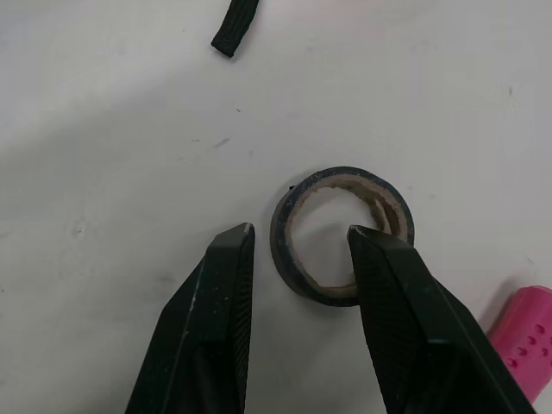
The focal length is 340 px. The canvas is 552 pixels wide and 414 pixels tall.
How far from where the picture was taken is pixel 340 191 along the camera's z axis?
0.112 meters

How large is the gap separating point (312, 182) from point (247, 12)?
0.062 metres

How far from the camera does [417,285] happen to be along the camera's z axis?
0.065 metres

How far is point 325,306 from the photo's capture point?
0.339 feet

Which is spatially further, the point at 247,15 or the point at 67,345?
the point at 247,15

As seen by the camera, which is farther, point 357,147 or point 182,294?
point 357,147

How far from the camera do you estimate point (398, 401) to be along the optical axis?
0.221 feet

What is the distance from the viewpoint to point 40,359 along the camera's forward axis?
0.089m

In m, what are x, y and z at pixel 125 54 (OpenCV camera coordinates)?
(-0.047, -0.048, 0.104)

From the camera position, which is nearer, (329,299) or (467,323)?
(467,323)

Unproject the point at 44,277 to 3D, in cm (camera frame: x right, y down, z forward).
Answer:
(-6.4, 1.9, 9.2)

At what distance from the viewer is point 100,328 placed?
0.093 m

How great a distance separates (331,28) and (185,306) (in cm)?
10.9

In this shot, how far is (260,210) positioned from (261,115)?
0.032 meters

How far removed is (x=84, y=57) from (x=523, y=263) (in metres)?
0.169

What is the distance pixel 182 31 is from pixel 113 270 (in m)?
0.078

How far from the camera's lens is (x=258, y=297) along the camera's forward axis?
100mm

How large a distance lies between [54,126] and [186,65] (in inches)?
1.71

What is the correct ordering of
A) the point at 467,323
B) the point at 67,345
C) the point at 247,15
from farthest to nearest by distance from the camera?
the point at 247,15, the point at 67,345, the point at 467,323

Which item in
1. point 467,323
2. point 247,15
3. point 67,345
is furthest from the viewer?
point 247,15

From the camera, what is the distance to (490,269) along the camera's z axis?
123 millimetres

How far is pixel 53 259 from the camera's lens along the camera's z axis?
9.3cm

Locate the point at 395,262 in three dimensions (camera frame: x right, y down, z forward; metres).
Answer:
(0.025, 0.011, 0.070)
